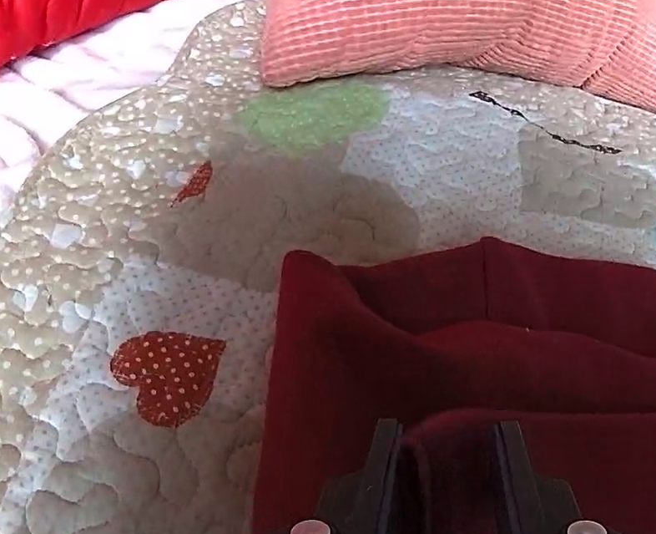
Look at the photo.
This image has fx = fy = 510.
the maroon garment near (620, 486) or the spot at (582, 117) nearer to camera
the maroon garment near (620, 486)
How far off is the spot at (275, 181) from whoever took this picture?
10 in
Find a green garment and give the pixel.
I'd need a view that shows the green garment, and this one doesn't.
